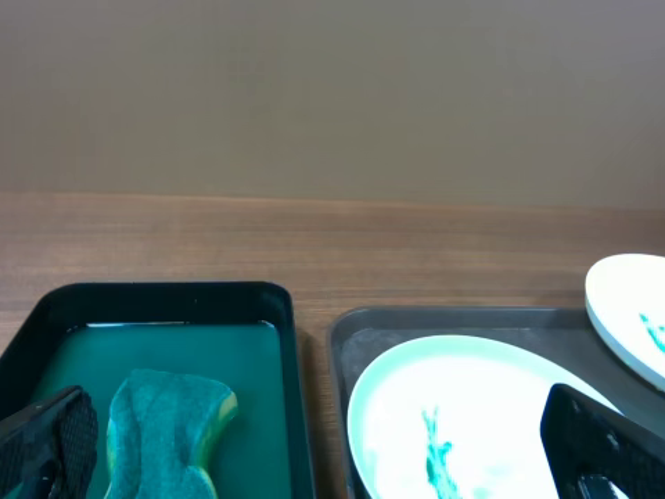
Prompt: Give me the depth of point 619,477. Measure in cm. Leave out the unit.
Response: 7.3

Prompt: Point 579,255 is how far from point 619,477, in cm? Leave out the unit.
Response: 53.8

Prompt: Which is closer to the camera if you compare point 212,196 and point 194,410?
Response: point 194,410

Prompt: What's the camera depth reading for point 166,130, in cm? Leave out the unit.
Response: 55.6

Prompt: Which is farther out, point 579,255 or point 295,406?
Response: point 579,255

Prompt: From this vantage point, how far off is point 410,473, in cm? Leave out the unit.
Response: 27.0

